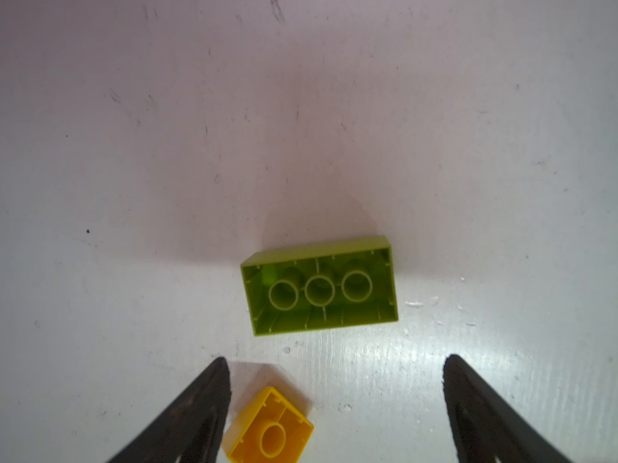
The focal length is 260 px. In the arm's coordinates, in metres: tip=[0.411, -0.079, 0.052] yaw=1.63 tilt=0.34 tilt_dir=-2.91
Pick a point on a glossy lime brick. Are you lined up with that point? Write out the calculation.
Glossy lime brick: pixel (326, 285)
Going straight down, the gripper lands at: (335, 319)
Error right in the picture ≈ -0.003 m
Error up in the picture ≈ 0.023 m
Picture right, in the arm's axes = (cos(yaw), sin(yaw)) = (cos(1.63), sin(1.63)) = (-0.059, 0.998)
Picture up, in the arm's axes = (-sin(yaw), cos(yaw)) = (-0.998, -0.059)
Move = error right × picture right + error up × picture up = -0.003 × (-0.059, 0.998) + 0.023 × (-0.998, -0.059) = (-0.023, -0.004) m
New position = tip + move = (0.411, -0.079) + (-0.023, -0.004) = (0.388, -0.083) m
Length of the move = √((-0.023)² + (-0.004)²) = 0.023 m
Lined up (within 0.02 m)? 0.023 ≥ 0.02, so no
